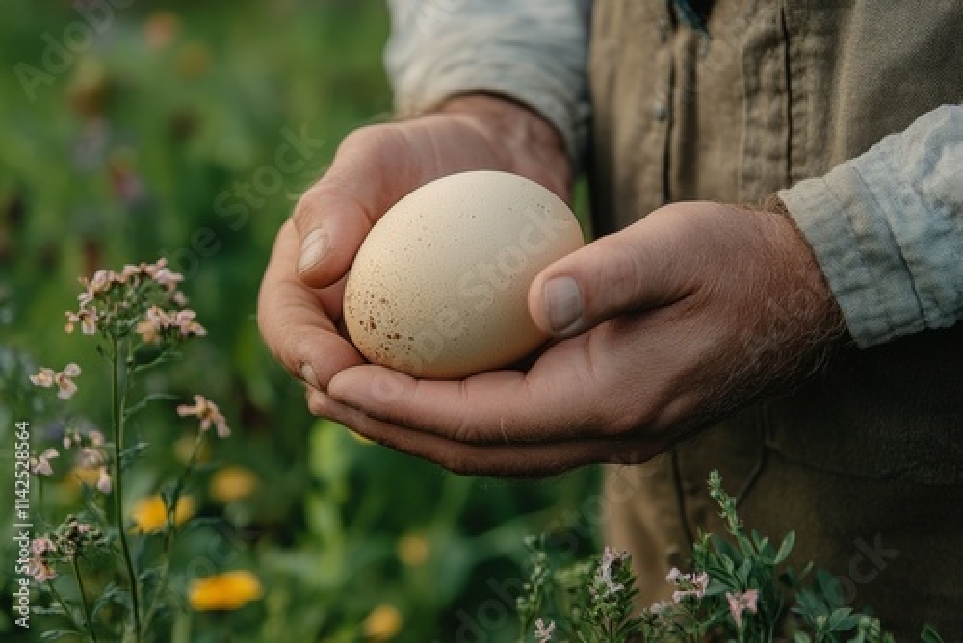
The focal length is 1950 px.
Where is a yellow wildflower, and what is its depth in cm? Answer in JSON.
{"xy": [224, 591], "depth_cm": 83.9}
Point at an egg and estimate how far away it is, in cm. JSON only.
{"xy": [457, 274], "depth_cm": 70.4}
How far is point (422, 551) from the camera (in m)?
1.016
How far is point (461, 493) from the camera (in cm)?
106.0
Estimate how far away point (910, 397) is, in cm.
72.3
